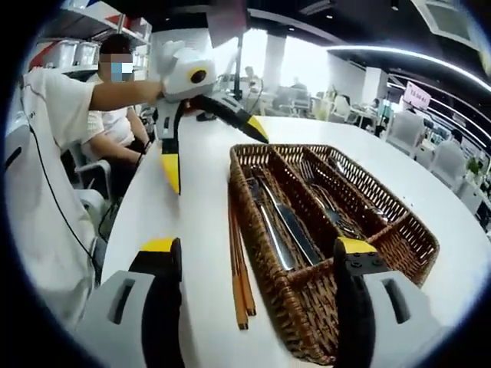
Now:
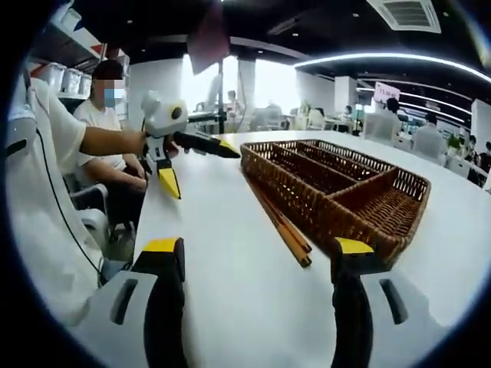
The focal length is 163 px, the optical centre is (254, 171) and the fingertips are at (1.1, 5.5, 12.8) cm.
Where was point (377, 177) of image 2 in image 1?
[382, 233]
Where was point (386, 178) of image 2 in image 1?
[392, 229]
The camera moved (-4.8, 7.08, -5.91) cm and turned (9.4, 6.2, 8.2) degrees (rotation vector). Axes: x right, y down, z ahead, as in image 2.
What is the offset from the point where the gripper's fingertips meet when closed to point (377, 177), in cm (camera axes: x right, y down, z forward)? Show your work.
Same point in image 1: (382, 233)
Lens distortion: too large to triangulate
Estimated depth ≈ 20.3 cm
Right of the camera ≈ 19.6 cm
Down from the camera ≈ 1.0 cm
From the fingertips = (right, down, depth) - fingertips = (19.6, 1.0, 20.3) - (1.1, 5.5, 12.8) = (18.5, -4.5, 7.5) cm
Between the fingers? no
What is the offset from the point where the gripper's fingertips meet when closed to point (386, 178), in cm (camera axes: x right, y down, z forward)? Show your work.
Same point in image 1: (392, 229)
Lens distortion: too large to triangulate
Estimated depth ≈ 22.3 cm
Right of the camera ≈ 24.0 cm
Down from the camera ≈ 1.3 cm
From the fingertips = (right, down, depth) - fingertips = (24.0, 1.3, 22.3) - (1.1, 5.5, 12.8) = (22.9, -4.2, 9.5) cm
Between the fingers? no
